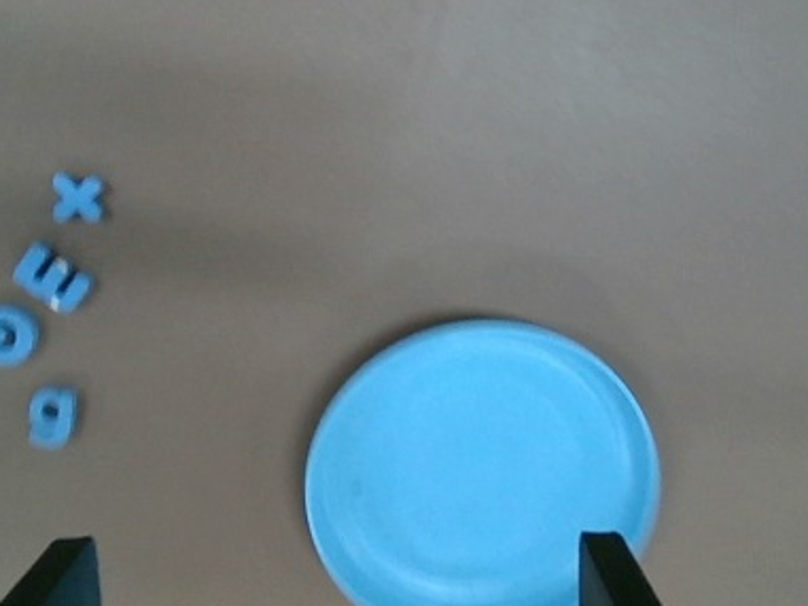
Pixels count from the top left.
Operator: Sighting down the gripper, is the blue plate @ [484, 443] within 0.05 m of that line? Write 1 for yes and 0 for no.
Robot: 0
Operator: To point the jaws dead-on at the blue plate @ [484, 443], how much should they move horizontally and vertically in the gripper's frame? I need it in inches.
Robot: 2.6 to the right, 3.4 down
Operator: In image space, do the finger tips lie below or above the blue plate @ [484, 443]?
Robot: below
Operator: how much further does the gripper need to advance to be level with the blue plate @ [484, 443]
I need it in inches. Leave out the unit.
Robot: 11.9
